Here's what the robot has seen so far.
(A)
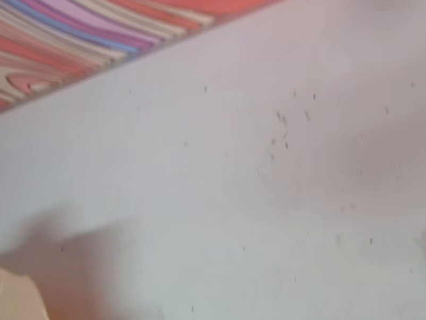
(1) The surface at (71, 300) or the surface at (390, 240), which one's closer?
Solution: the surface at (390, 240)
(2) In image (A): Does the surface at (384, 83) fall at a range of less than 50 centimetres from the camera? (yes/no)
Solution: yes
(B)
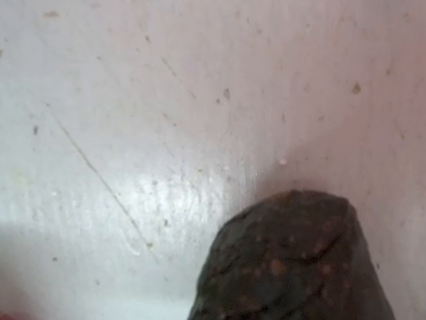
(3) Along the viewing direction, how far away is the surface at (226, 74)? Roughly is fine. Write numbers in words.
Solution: nine centimetres
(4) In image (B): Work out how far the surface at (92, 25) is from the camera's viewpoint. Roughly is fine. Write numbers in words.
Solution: ten centimetres
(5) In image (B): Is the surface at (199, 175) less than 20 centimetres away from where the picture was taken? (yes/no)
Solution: yes
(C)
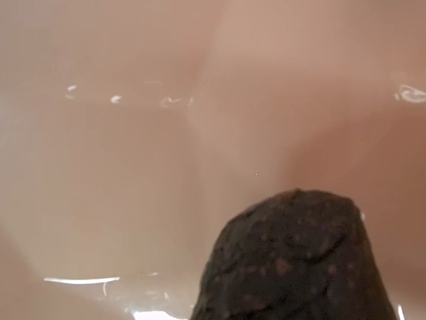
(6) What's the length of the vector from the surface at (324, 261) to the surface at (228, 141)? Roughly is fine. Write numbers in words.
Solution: five centimetres
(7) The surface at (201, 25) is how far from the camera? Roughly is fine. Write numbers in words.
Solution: twelve centimetres
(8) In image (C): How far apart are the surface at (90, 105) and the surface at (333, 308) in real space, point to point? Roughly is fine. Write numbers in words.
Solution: ten centimetres
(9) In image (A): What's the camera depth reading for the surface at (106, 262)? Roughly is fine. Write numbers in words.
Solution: thirty-nine centimetres
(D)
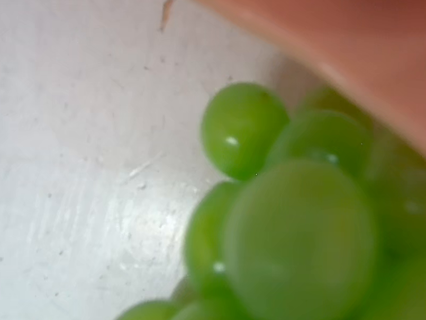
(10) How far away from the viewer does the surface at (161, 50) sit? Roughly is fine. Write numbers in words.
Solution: ten centimetres
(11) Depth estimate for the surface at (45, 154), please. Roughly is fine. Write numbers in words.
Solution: twelve centimetres
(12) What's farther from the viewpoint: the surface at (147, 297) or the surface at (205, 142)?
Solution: the surface at (147, 297)
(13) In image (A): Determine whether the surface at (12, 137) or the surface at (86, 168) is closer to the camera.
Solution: the surface at (86, 168)
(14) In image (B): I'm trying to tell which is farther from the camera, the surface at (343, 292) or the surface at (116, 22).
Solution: the surface at (116, 22)
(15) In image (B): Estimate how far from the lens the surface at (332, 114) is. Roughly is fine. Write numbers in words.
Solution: nine centimetres
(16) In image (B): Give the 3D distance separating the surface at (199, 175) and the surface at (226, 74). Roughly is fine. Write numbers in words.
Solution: three centimetres
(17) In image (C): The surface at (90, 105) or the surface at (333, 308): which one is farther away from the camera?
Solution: the surface at (90, 105)
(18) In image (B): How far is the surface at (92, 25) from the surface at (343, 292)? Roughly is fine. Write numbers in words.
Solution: nine centimetres
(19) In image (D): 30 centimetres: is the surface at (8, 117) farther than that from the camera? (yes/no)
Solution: no
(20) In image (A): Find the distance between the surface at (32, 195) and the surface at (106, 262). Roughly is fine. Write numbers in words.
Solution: sixteen centimetres
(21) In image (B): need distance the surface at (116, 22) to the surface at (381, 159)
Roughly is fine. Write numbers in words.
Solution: eight centimetres
